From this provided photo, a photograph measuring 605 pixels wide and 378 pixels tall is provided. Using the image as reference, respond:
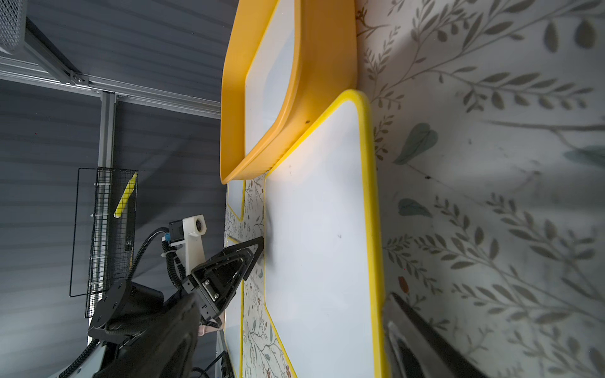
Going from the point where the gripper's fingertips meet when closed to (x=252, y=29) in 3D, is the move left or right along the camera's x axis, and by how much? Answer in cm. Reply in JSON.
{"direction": "left", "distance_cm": 6.7}

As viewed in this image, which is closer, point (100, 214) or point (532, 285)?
point (532, 285)

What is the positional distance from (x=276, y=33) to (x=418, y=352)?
1.175ft

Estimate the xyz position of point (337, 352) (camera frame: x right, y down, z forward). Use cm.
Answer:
(3.5, 12.2, 16.7)

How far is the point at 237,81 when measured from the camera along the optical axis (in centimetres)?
45.9

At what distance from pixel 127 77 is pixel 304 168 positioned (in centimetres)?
62.9

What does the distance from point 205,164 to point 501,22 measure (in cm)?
82.0

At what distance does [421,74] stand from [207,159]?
78.0cm

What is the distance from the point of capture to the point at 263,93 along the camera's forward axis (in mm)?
359

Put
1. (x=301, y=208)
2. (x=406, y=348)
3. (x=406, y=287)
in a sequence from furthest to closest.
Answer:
(x=301, y=208) → (x=406, y=287) → (x=406, y=348)

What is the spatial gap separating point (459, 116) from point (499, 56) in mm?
28

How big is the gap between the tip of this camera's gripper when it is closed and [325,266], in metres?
0.089

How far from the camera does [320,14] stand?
150 mm

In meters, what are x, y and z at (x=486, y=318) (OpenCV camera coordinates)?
(0.094, 0.061, 0.103)

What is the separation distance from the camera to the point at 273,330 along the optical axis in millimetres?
334

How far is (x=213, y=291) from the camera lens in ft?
0.925

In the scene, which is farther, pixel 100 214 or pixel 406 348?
pixel 100 214

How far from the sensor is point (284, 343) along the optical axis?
292 mm

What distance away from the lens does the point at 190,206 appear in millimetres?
778

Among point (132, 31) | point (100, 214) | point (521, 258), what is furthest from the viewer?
point (100, 214)

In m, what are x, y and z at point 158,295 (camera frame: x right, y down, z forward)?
(-0.204, 0.155, 0.320)

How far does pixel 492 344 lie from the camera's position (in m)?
0.101

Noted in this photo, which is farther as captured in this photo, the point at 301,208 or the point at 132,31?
the point at 132,31

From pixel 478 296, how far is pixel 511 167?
6.1 centimetres

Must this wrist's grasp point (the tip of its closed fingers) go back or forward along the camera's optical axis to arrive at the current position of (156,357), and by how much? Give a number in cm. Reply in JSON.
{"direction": "back", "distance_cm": 2.4}

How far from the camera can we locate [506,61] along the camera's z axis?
0.101 metres

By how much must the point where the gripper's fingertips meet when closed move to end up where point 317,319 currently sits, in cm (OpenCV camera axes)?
(2.2, 6.3, 9.7)
